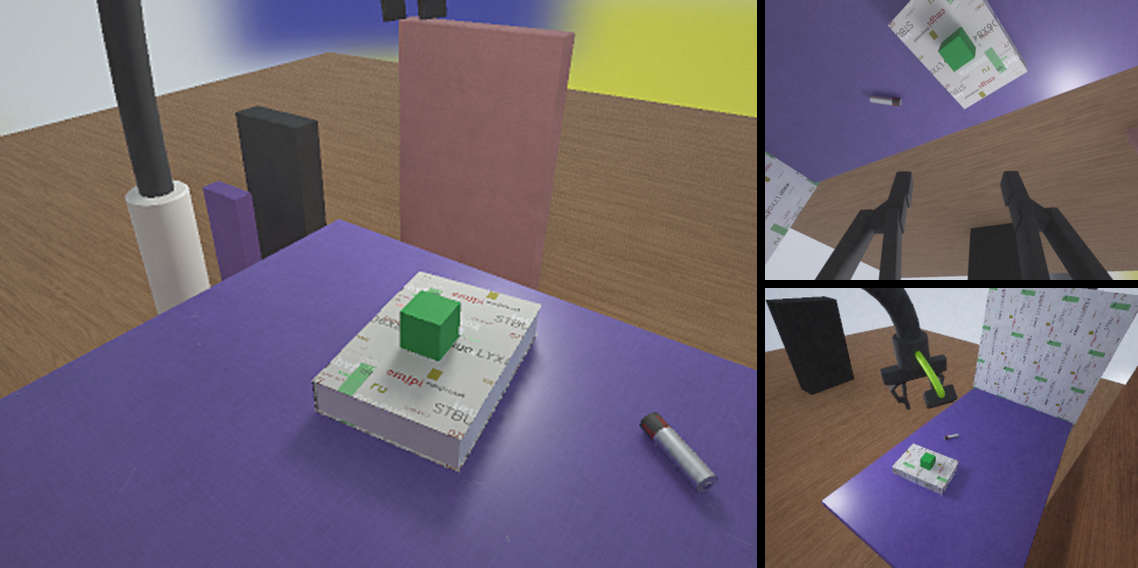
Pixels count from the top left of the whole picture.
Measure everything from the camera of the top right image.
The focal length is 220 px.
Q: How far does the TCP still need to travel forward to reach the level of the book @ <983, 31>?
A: 257 mm.
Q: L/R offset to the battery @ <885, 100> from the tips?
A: Left 136 mm.
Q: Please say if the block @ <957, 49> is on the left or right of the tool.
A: Right.
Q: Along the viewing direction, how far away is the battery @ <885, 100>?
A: 468 mm.
